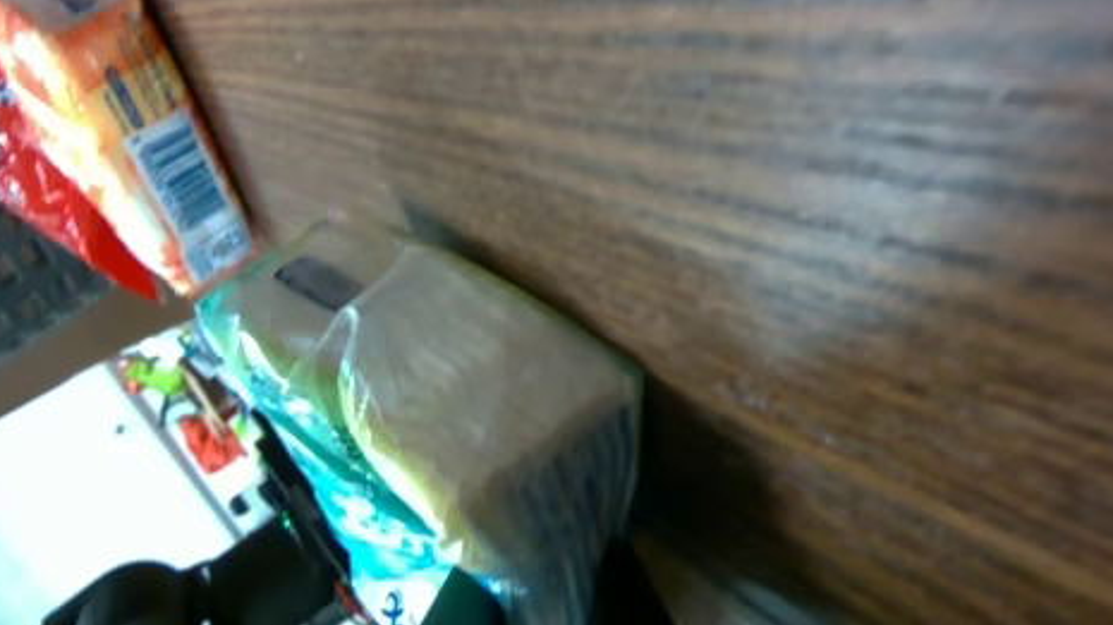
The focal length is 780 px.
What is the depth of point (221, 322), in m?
0.097
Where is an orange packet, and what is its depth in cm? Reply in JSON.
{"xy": [75, 41], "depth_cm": 15.1}
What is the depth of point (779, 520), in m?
0.068
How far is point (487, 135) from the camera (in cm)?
7.3
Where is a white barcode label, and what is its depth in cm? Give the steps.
Pixel: (166, 147)
Edges: (161, 210), (219, 181)
Apparent span = sqrt((219 - 161)**2 + (210 - 181)**2) = 65 px
Physical span ~ 1.5 cm
Distance from the camera = focal length * physical span / apparent span = 780 * 1.5 / 65 = 18.0 cm
